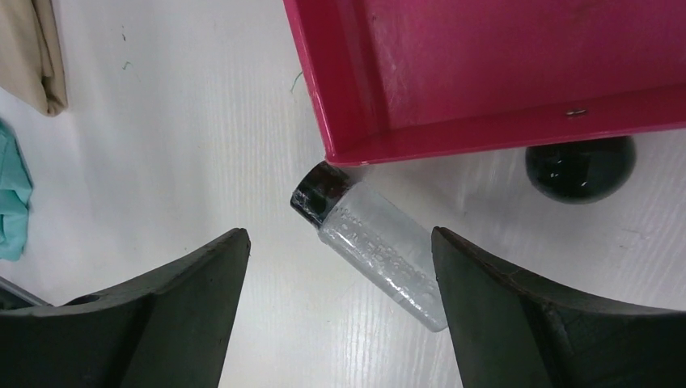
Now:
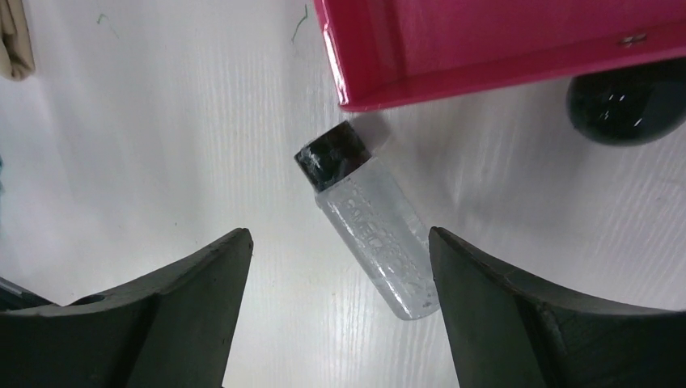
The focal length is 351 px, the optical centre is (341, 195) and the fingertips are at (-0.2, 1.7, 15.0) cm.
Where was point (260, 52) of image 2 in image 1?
[263, 101]
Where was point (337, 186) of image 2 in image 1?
[330, 216]
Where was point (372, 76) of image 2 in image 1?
[356, 130]
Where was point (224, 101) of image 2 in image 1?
[231, 141]
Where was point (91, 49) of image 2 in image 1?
[116, 91]
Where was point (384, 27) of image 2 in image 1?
[368, 86]
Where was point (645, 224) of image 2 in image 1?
[611, 267]
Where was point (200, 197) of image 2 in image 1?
[208, 225]
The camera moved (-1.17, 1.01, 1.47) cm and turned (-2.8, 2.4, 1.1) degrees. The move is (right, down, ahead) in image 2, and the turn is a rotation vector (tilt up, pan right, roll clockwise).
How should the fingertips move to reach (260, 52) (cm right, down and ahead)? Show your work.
In image 1: (263, 101)
Lens distortion: small
Corrected for the turn = (263, 101) rotated by (2.8, -2.4, -1.1) degrees = (244, 83)
Parallax in y = 83 - 52 = 31 px
Pixels from centre = 83 - 195 = -112 px
Depth = (focal length * move down - pixels from centre * move ahead) / parallax = (351 * 1.01 - (-112) * 1.47) / 31 = (354.51 - (-164.64)) / 31 = 519.15 / 31 = 16.7 cm
Right of the camera = (x - centre x) * depth / focal length = (260 - 341) * 16.7 / 351 = -3.9 cm
Down from the camera = (y - centre y) * depth / focal length = (52 - 195) * 16.7 / 351 = -6.8 cm
Offset = (right, down, depth) - fingertips = (-3.9, -6.8, 16.7) - (-0.2, 1.7, 15.0) = (-3.7, -8.5, 1.7) cm
If I closed now, would that point be between the fingertips? no
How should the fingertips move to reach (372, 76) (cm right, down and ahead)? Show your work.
In image 1: (356, 130)
Lens distortion: small
Corrected for the turn = (356, 130) rotated by (2.8, -2.4, -1.1) degrees = (340, 112)
Parallax in y = 112 - 76 = 36 px
Pixels from centre = 112 - 195 = -83 px
Depth = (focal length * move down - pixels from centre * move ahead) / parallax = (351 * 1.01 - (-83) * 1.47) / 36 = (354.51 - (-122.01)) / 36 = 476.52 / 36 = 13.2 cm
Right of the camera = (x - centre x) * depth / focal length = (372 - 341) * 13.2 / 351 = 1.2 cm
Down from the camera = (y - centre y) * depth / focal length = (76 - 195) * 13.2 / 351 = -4.5 cm
Offset = (right, down, depth) - fingertips = (1.2, -4.5, 13.2) - (-0.2, 1.7, 15.0) = (1.4, -6.2, -1.8) cm
If I closed now, would that point be between the fingertips? no
